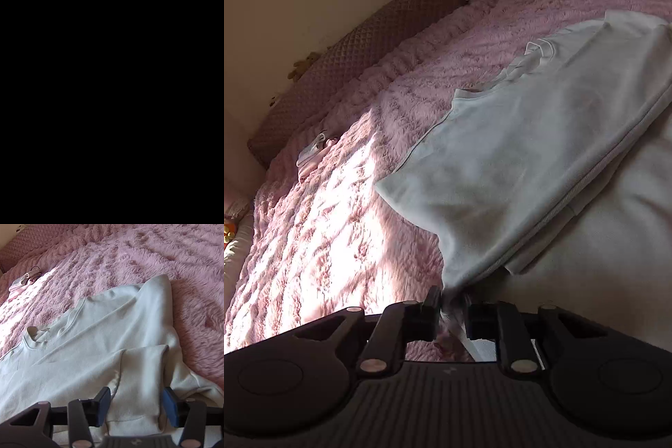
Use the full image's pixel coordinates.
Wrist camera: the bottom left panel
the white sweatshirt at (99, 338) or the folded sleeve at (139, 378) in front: the folded sleeve
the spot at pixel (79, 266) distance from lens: 844 mm
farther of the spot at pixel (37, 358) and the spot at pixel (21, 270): the spot at pixel (21, 270)
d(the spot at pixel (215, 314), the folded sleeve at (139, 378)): 122 mm
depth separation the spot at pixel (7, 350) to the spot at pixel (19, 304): 425 mm
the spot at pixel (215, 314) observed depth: 203 mm
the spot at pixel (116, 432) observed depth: 163 mm
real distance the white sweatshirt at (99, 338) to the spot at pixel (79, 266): 670 mm
